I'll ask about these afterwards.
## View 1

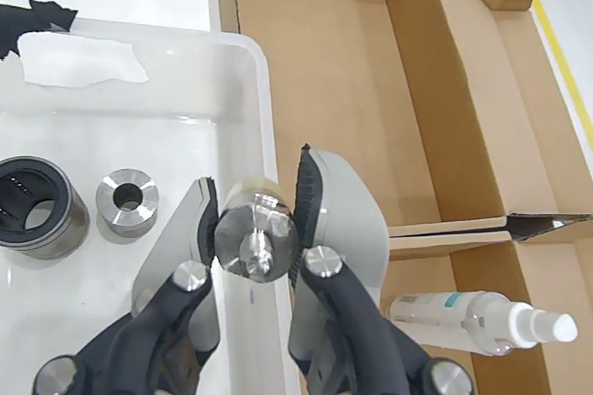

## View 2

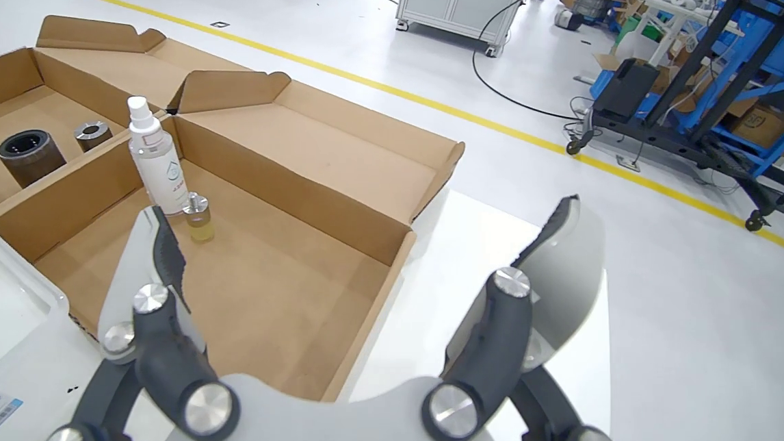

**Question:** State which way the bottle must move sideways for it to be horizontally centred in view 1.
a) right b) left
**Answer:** b)

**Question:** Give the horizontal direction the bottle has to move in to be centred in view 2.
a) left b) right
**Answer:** b)

